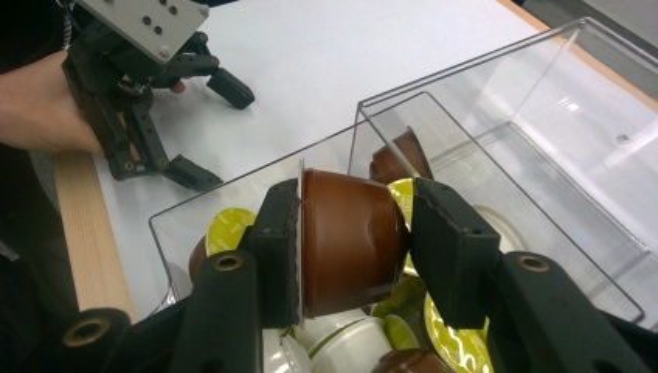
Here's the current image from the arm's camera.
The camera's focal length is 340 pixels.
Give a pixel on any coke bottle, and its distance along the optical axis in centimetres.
can't see any coke bottle
Looking at this photo, what's the depth of the spot at [272, 322]?
7.6 cm
